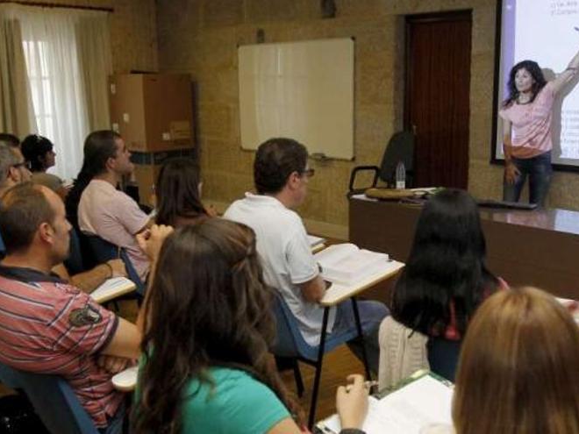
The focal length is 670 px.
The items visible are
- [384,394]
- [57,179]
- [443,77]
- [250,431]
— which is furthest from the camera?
[443,77]

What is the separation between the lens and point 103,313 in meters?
1.75

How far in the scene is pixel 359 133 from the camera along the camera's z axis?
5928 millimetres

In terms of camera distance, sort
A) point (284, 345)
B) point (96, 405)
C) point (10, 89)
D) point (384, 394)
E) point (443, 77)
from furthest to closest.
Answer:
point (10, 89) → point (443, 77) → point (284, 345) → point (96, 405) → point (384, 394)

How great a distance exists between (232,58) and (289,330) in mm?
5138

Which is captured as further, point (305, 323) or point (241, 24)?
point (241, 24)

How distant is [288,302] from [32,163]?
2.77 m

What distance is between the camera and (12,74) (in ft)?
22.0

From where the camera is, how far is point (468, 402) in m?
0.89

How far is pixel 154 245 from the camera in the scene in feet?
6.43

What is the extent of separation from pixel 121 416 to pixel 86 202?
145 centimetres

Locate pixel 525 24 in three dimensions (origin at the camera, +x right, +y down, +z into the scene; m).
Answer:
(1.64, -1.34, 4.65)

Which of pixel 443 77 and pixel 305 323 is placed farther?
pixel 443 77

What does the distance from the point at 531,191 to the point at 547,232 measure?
1.84 metres

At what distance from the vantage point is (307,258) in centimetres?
230

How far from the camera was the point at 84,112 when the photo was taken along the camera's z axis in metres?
7.32

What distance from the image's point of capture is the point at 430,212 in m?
1.86

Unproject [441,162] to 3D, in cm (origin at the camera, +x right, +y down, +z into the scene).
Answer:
(129, -46, 565)

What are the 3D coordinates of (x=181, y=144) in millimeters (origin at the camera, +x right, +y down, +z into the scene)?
(-1224, -822, 7530)

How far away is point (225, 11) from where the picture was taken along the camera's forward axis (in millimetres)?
7029

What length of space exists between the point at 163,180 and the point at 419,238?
4.33 ft

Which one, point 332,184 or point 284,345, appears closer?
point 284,345

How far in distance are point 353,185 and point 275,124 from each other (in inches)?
51.0
